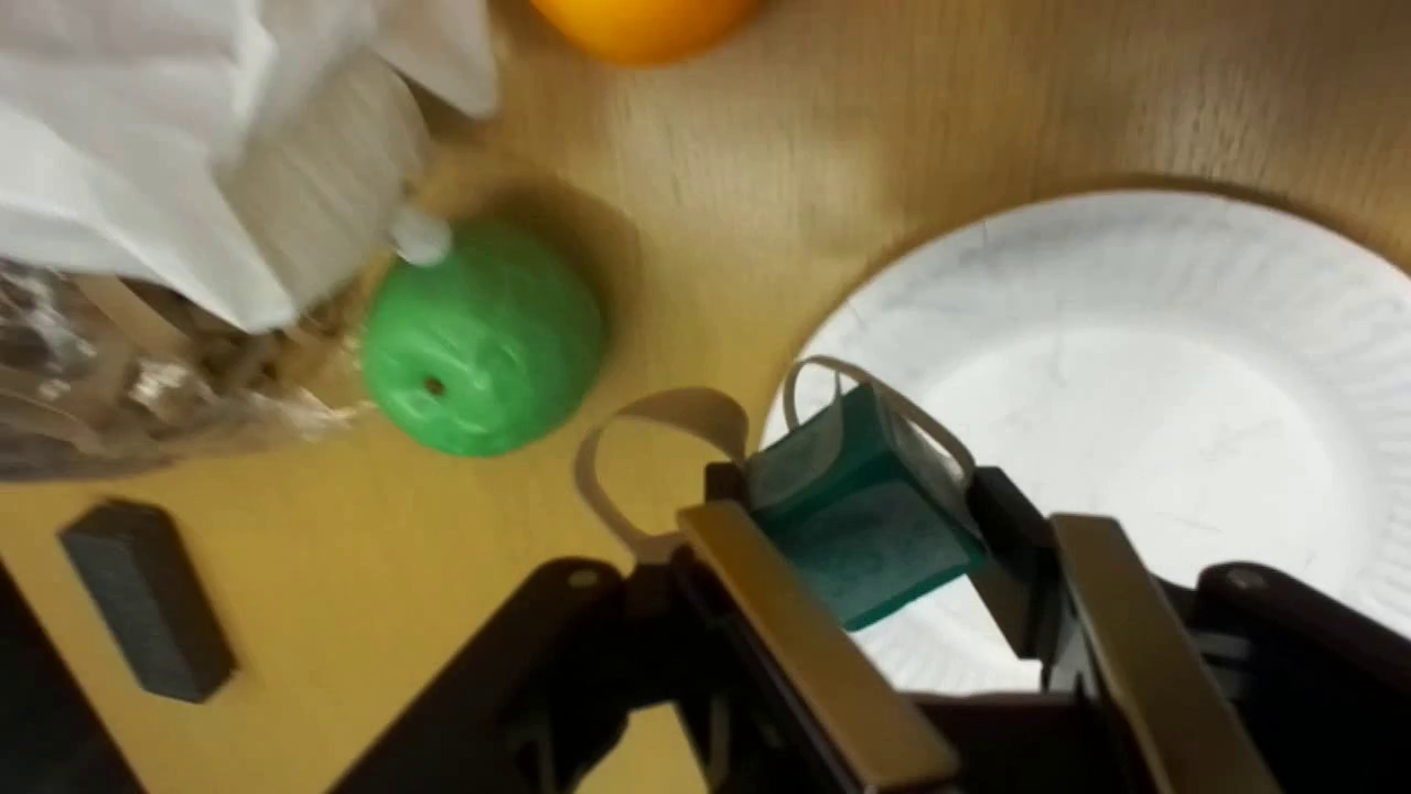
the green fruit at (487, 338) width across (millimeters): 82
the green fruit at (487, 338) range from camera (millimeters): 263
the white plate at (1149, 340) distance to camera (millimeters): 249
